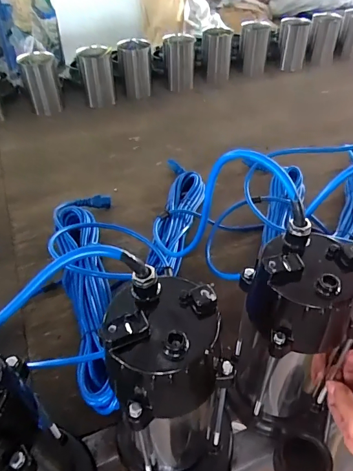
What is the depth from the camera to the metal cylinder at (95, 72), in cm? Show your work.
Opposite edges: (92, 45), (97, 108)
Physical size parallel to the image plane: about 17.3 cm
Size in the image = sqrt((97 - 92)^2 + (108 - 45)^2) = 63 px
Focal length: about 380 px
Distance from the camera = focal length * physical size / size in the image = 380 * 17.3 / 63 = 104.3 cm
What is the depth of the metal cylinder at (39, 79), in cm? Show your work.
Opposite edges: (33, 51), (54, 114)
Physical size parallel to the image plane: about 17.5 cm
Size in the image = sqrt((54 - 33)^2 + (114 - 51)^2) = 66 px
Distance from the camera = focal length * physical size / size in the image = 380 * 17.5 / 66 = 100.8 cm
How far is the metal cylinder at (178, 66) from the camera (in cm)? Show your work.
Opposite edges: (178, 32), (178, 93)
Physical size parallel to the image plane: about 17.2 cm
Size in the image = 93 - 32 = 61 px
Distance from the camera = focal length * physical size / size in the image = 380 * 17.2 / 61 = 107.1 cm
